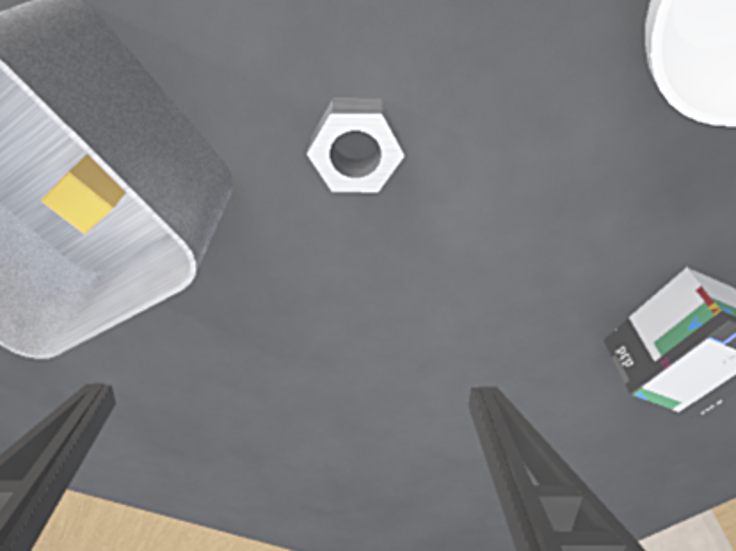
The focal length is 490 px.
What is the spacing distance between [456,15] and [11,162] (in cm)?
23.4

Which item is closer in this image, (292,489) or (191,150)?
(191,150)

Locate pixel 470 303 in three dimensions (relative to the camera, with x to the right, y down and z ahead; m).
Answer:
(0.063, 0.017, 0.310)

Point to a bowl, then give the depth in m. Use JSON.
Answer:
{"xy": [726, 20], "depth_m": 0.203}

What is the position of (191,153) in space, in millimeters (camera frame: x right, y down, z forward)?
(-83, -57, 223)

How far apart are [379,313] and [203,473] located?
263 mm

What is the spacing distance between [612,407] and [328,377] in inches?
8.26

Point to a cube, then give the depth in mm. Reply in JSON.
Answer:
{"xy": [84, 194], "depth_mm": 227}

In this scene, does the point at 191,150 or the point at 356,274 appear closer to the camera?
the point at 191,150

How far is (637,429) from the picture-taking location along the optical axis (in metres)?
0.393

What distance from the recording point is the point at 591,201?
26.2 cm

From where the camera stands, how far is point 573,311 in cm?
31.4

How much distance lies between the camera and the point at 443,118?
0.763 ft

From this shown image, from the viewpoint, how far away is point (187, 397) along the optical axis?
377mm

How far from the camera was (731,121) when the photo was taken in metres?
0.198

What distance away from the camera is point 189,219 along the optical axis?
203mm

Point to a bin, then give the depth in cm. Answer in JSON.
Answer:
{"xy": [11, 153], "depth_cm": 24.1}

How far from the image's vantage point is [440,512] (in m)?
0.488

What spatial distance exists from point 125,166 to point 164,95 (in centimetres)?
6.1

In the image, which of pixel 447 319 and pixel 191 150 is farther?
pixel 447 319

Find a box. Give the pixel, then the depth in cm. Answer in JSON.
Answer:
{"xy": [696, 343], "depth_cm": 27.0}

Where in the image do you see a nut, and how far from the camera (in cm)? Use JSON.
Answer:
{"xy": [352, 167], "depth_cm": 23.9}
